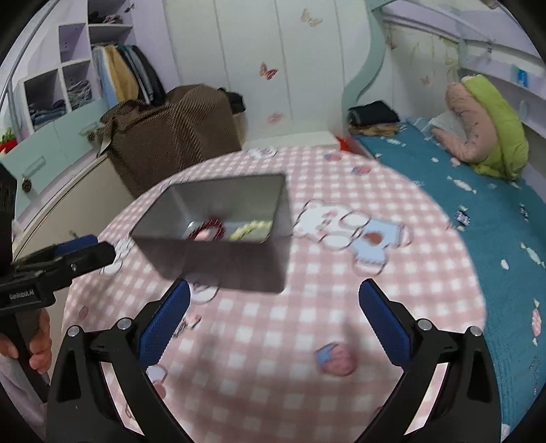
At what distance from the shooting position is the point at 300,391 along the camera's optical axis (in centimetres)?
11.0

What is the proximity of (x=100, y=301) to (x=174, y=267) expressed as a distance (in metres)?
0.142

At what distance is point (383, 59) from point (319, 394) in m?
1.681

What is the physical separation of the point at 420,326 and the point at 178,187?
258 mm

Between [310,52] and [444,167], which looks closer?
[444,167]

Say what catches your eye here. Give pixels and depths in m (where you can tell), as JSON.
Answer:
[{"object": "box", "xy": [218, 259], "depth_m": 0.157}, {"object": "cabinet", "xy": [68, 191]}, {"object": "red bracelet", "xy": [208, 232]}]

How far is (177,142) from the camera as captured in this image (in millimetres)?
708

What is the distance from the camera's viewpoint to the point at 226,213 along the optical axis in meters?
0.250

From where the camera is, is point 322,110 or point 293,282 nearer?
point 293,282

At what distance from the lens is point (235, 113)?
119.3cm

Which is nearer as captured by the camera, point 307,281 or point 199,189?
point 307,281

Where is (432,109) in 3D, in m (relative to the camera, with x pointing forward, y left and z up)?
(1.142, -1.281, 0.902)

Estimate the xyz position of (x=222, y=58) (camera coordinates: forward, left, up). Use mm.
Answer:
(1066, 336, 1092)

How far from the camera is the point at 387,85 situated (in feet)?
3.645

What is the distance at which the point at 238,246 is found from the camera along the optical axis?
14.2 centimetres

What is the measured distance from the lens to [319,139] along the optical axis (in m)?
1.273

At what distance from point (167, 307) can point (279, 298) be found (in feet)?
0.364

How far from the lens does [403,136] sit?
3.554 ft
